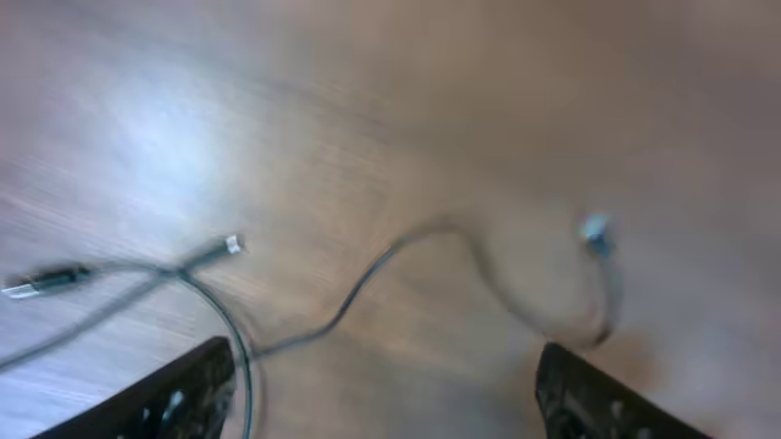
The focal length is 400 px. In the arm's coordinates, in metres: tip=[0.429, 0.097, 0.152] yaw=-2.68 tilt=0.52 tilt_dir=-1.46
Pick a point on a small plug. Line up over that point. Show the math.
Small plug: at (53, 279)
Spot straight below the gripper: (340, 279)
Offset right in the image ≈ -0.162 m
Offset up in the image ≈ 0.000 m
Image right, in the arm's axes = (cos(yaw), sin(yaw)) = (cos(-2.68), sin(-2.68)) = (-0.895, -0.445)
Image up, in the arm's axes = (-sin(yaw), cos(yaw)) = (0.445, -0.895)
Move = offset right * image right + offset up * image up = -0.162 * (-0.895, -0.445) + 0.000 * (0.445, -0.895) = (0.145, 0.072) m
Target = tip + move = (0.429, 0.097) + (0.145, 0.072) = (0.574, 0.169) m
Distance to move = sqrt(0.145^2 + 0.072^2) = 0.162 m
Lined up to begin with (within 0.02 m)? 0.162 >= 0.02, so no
